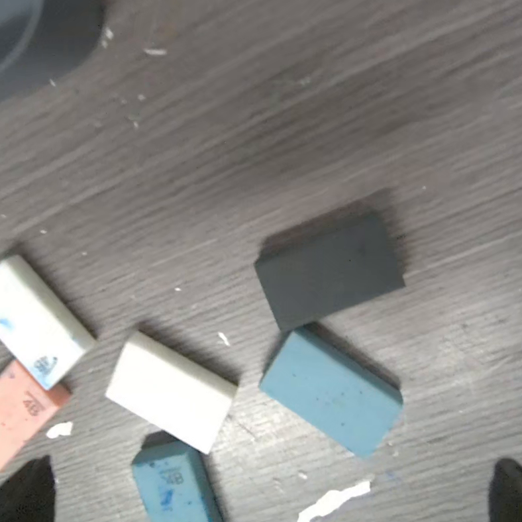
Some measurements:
Input: Were this image turned on its side clockwise, would the white eraser at (166, 389) be shown below or above the dark grey eraser at (330, 273)?
A) above
B) below
Output: A) above
Input: Measuring in pixels up from the bottom edge of the photo, is the dark grey eraser at (330, 273) at a greater height than the grey-blue eraser at (312, 381)?
A) yes
B) no
Output: A) yes
Input: Spin the picture a full turn in its own plane. Which side of the grey-blue eraser at (312, 381) is the white eraser at (166, 389) on then, left or right?
A) right
B) left
Output: B) left
Input: Reading the picture downward from its upper edge, which comes last, the grey-blue eraser at (312, 381) or the dark grey eraser at (330, 273)?
A) the grey-blue eraser
B) the dark grey eraser
Output: A) the grey-blue eraser
